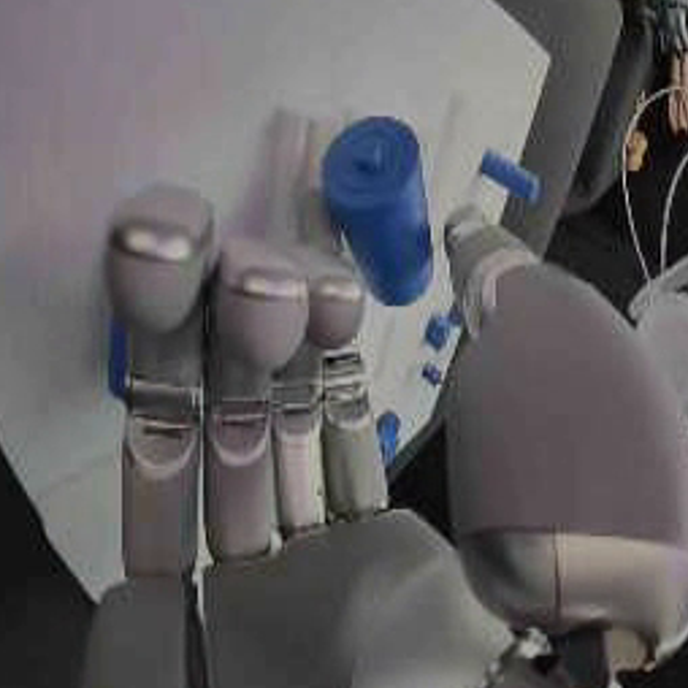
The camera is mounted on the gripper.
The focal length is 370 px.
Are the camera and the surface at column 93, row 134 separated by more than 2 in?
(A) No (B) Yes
(B) Yes
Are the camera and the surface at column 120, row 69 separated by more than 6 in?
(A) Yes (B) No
(B) No
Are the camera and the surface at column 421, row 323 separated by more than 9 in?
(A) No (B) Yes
(B) Yes
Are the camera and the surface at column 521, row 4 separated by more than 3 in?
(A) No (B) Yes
(B) Yes
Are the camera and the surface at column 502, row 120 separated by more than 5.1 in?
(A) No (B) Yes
(B) Yes
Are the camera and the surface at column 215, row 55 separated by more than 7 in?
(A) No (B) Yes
(A) No
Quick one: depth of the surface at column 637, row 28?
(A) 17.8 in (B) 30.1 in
(B) 30.1 in
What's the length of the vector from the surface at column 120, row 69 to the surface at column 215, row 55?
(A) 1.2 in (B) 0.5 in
(A) 1.2 in
